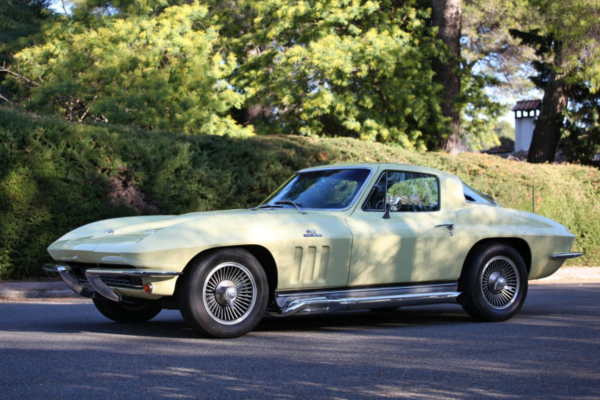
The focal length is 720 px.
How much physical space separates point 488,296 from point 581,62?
55.2ft

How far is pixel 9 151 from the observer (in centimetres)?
1191

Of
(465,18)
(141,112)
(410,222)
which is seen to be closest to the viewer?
(410,222)

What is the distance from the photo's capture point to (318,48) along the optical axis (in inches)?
880

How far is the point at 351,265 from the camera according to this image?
7.16m

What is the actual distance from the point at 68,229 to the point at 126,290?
6509 mm

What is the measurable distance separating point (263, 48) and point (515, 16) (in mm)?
14549

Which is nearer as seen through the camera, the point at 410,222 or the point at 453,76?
the point at 410,222

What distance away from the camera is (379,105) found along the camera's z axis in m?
23.8

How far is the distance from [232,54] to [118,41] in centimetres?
417

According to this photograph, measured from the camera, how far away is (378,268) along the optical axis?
24.1 ft

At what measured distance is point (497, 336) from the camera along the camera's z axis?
7.04m

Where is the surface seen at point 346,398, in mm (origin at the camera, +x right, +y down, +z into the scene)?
(283, 1222, 4449)

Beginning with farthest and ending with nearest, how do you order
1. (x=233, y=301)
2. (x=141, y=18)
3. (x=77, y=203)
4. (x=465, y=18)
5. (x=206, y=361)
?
(x=465, y=18), (x=141, y=18), (x=77, y=203), (x=233, y=301), (x=206, y=361)

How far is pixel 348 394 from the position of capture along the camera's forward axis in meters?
4.56

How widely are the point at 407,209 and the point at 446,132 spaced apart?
16.2 meters

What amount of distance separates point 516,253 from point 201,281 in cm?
387

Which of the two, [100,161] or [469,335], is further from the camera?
[100,161]

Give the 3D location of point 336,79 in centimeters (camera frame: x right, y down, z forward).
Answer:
(112, -374, 2253)

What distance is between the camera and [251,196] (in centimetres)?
1448

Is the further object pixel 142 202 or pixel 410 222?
pixel 142 202

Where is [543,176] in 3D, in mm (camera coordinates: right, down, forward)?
(6455, -633, 19172)

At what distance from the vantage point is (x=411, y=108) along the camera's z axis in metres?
22.8
